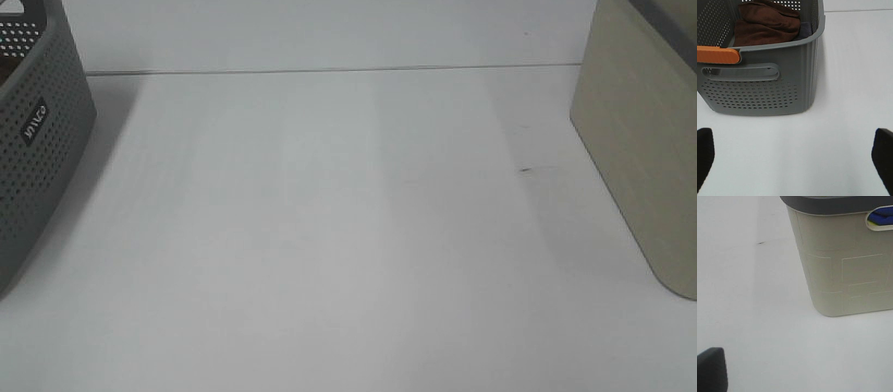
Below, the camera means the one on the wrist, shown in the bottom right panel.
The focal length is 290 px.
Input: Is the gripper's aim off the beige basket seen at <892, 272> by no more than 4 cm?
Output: no
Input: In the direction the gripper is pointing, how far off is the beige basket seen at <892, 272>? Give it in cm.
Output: approximately 23.8 cm
